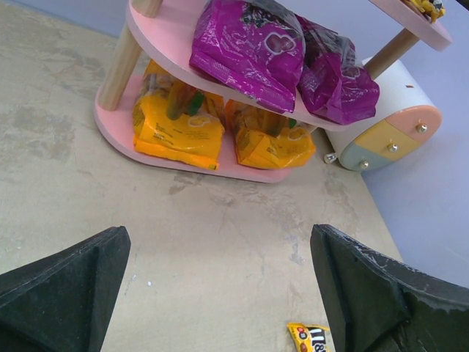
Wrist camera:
Operator: i need the depth for the packet near x=179, y=137
[cm] No need to be exact.
Robot: 46 centimeters
Operator: Where does the packet near x=179, y=137 sit, left or right, with respect to the gripper?
Robot: left
Operator: How far would my fingertips travel in a straight line to get to the magenta bag near x=248, y=44? [cm] No need to be exact.
Robot: 26 centimeters
